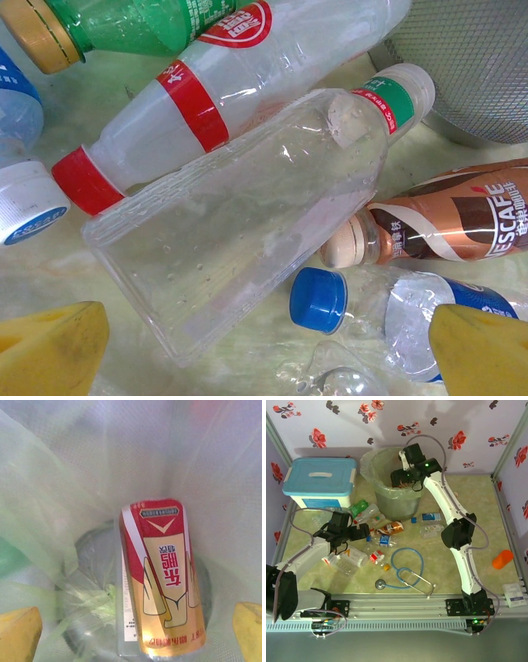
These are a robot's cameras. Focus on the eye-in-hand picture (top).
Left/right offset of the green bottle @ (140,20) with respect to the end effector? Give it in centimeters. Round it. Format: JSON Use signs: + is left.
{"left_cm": 6}
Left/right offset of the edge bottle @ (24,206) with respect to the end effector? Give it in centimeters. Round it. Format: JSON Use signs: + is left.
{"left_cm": 9}
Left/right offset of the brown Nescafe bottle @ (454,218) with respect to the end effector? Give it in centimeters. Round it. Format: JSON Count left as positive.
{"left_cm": -10}
